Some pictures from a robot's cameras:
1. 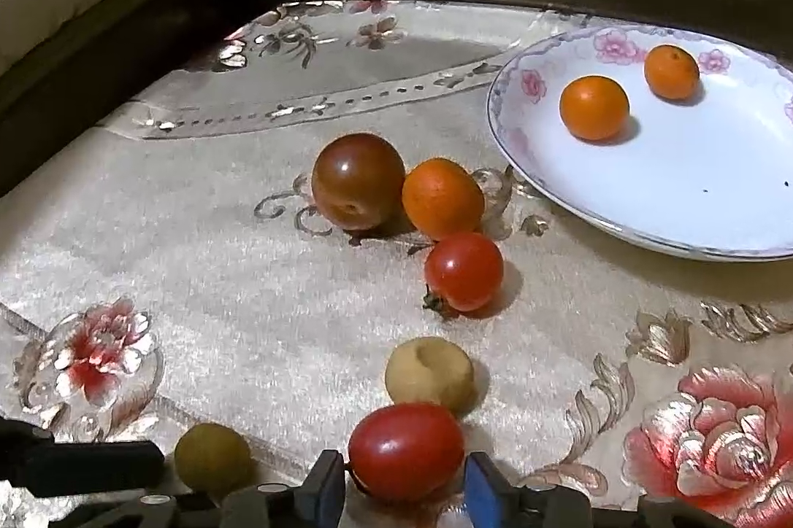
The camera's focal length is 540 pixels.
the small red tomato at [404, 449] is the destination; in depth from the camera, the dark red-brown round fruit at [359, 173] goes closer
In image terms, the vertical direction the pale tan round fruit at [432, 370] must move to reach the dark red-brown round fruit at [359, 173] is up.
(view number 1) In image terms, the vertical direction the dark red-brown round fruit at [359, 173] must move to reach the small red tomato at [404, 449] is down.
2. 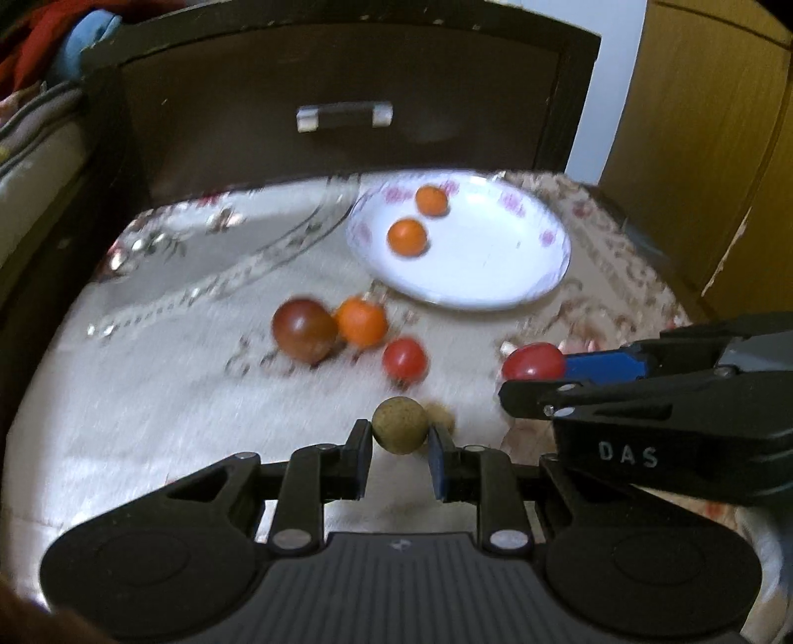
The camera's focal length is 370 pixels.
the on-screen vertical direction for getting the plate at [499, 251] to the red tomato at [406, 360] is down
